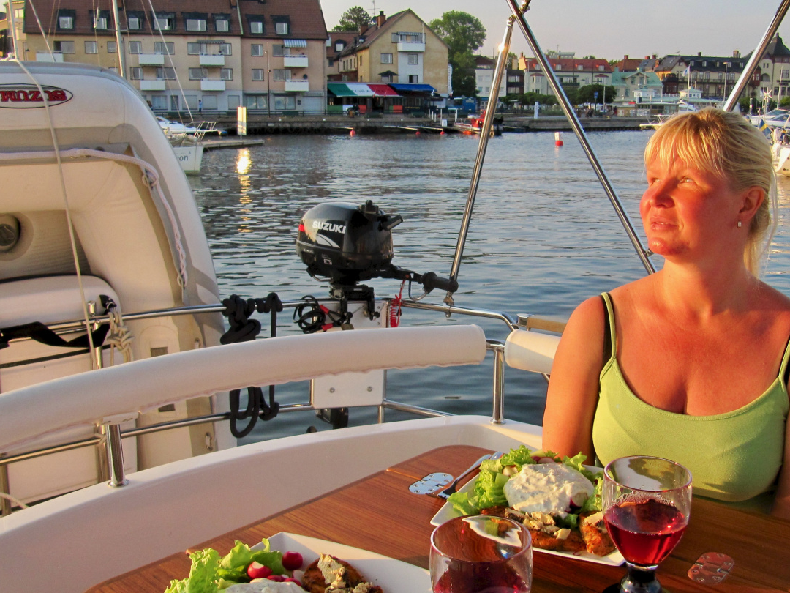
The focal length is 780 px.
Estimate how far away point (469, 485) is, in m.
1.068
